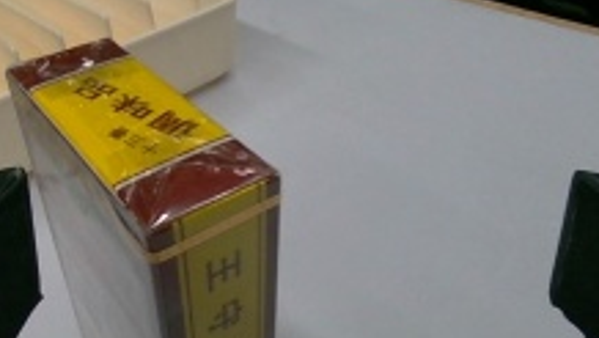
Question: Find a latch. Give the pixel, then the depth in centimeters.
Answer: There isn't a latch in this view.

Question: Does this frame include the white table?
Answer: Yes.

